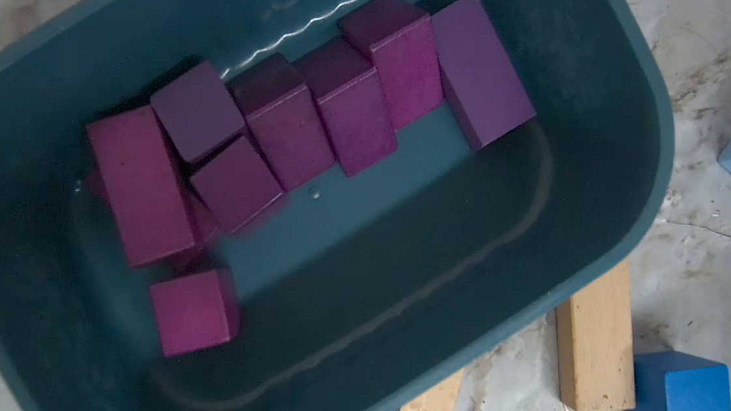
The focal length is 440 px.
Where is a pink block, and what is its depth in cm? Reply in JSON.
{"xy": [195, 299], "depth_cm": 18.2}
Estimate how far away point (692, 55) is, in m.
0.22
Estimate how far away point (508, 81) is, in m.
0.20
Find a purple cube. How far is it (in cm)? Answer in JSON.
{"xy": [386, 28], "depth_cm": 18.7}
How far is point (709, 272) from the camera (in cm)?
22.0
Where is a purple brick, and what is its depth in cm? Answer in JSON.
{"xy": [268, 90], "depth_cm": 18.5}
